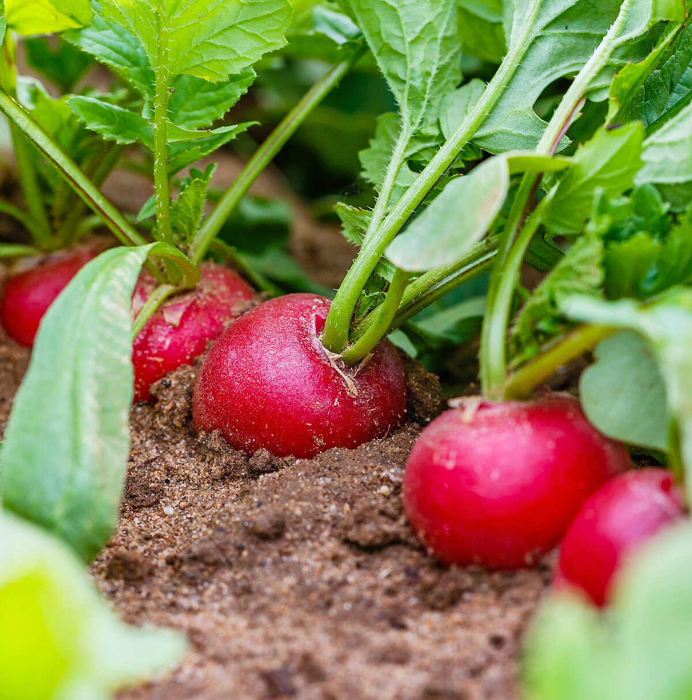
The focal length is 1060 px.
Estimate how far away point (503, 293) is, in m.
0.157
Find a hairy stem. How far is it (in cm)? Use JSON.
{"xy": [162, 141], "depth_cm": 18.8}
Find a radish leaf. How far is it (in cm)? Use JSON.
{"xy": [627, 392], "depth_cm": 14.6}
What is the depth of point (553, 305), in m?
0.151
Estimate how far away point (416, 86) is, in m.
0.199
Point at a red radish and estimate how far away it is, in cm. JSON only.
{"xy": [503, 478], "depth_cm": 14.5}
